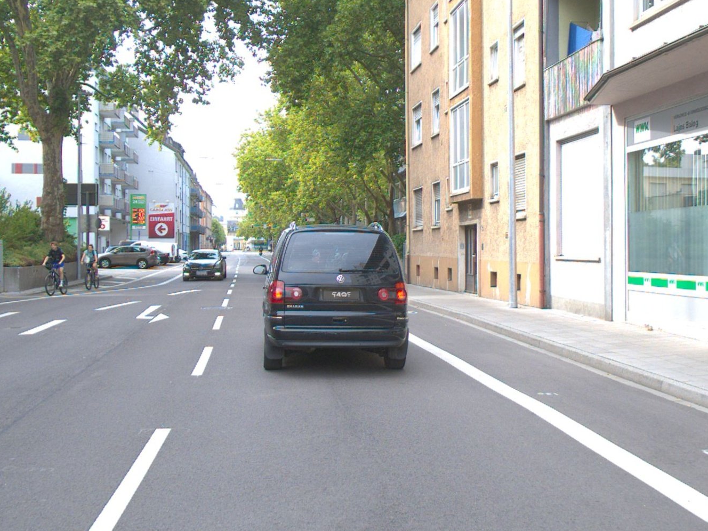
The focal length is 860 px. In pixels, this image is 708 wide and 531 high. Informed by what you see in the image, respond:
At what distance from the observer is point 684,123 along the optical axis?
12803 millimetres

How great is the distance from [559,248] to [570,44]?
424cm

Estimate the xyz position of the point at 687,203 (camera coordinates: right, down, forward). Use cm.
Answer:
(599, -106, 1523)

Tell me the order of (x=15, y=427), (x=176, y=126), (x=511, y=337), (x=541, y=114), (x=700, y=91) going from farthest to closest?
1. (x=176, y=126)
2. (x=541, y=114)
3. (x=511, y=337)
4. (x=700, y=91)
5. (x=15, y=427)

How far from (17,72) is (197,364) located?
3738cm

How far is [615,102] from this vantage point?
48.8 ft

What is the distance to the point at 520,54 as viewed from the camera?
20805 mm

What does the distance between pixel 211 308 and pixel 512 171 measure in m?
7.74

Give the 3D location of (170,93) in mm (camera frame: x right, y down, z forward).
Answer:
(-11014, -9811, 51856)

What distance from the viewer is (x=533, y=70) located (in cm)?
1923

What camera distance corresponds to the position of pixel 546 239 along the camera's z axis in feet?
60.8

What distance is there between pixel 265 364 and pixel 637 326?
21.3 ft

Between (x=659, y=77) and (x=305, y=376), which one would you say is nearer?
(x=305, y=376)

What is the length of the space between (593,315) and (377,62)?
29157 millimetres

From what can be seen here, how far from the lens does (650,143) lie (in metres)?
13.9

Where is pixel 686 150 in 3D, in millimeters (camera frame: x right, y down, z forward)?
(6065, -1993, 15429)

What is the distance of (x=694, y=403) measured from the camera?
27.5 feet

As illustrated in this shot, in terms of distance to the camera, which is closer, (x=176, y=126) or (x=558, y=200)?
(x=558, y=200)

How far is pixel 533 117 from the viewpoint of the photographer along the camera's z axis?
19307 mm

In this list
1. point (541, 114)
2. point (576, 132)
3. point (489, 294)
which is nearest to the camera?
point (576, 132)

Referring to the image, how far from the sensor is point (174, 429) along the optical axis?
7.18 m

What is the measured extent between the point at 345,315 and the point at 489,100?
574 inches

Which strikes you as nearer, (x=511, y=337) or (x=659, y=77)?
(x=659, y=77)
